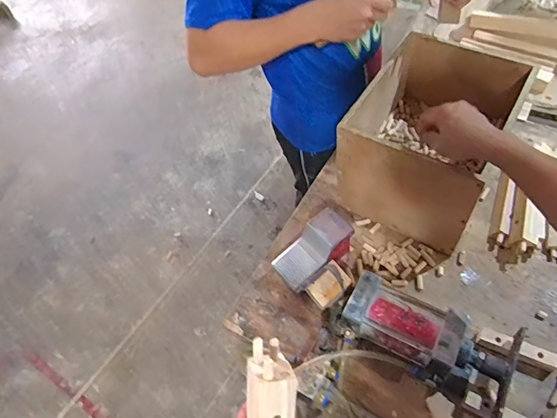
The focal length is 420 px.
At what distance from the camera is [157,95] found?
8.193ft

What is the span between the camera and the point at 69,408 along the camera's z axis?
60.49 inches

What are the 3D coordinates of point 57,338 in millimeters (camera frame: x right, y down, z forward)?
(-872, 512, 1700)

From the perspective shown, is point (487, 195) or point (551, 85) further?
point (551, 85)

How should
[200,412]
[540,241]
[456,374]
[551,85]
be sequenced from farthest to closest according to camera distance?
[200,412] > [551,85] > [540,241] > [456,374]

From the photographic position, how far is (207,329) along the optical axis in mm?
1684

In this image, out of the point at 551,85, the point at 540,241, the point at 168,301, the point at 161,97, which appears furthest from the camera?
the point at 161,97

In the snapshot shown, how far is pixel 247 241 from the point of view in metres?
1.829

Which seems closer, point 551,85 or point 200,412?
point 551,85

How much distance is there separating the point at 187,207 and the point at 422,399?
1.511 m

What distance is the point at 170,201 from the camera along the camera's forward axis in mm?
2013

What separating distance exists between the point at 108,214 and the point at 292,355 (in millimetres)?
1564

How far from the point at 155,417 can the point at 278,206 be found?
0.970 meters

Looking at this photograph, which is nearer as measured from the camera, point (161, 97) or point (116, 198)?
point (116, 198)

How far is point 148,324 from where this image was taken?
5.589 ft

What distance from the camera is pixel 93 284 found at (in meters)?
1.830

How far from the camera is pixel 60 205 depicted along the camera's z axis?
2103 mm

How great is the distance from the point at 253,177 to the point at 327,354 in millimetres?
1439

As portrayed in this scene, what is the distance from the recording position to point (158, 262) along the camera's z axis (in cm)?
186.5

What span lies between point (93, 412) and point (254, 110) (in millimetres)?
1625

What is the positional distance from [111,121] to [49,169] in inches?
16.41

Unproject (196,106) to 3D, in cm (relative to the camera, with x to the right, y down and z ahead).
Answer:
(-46.8, -58.2, 240.7)

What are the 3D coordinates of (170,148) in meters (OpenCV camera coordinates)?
(-0.566, -0.317, 2.231)
